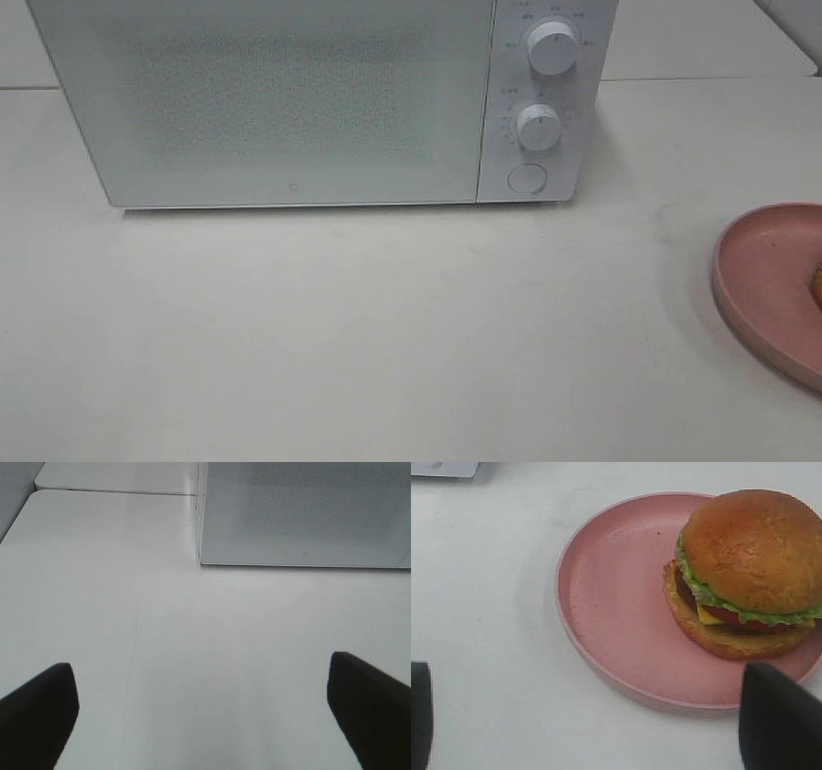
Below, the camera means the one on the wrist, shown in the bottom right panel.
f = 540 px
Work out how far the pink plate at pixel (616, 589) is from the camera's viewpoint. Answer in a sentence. Its depth is about 44.7 centimeters.
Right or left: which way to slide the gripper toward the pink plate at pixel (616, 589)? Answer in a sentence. For the pink plate at pixel (616, 589), it's right.
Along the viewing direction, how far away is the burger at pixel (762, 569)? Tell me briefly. Depth: 35.3 centimeters.
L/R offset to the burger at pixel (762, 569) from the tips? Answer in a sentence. I'd say 11.7 centimeters to the right.
